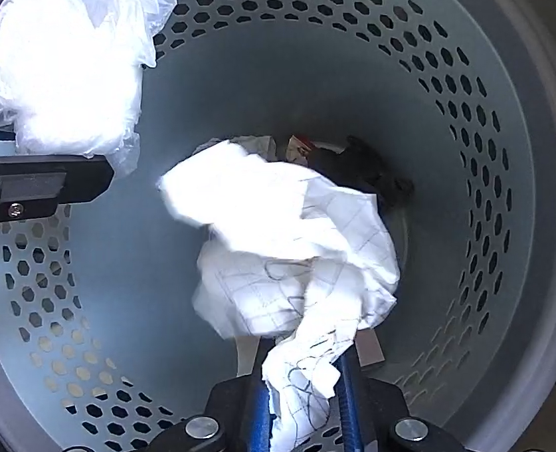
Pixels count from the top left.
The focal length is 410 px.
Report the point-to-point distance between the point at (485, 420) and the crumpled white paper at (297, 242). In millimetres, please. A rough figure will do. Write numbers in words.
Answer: Seventy-one millimetres.
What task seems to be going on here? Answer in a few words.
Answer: Putting crumpled paper in a bin
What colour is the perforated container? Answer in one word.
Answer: Grey
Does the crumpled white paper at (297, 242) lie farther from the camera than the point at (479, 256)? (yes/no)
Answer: No.
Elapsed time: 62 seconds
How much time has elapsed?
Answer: 62 seconds have elapsed.
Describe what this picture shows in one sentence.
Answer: A gripper holds a crumpled white sheet over a grey bin with perforated sides and some small items at the bottom, with a white plastic bag at the upper left.
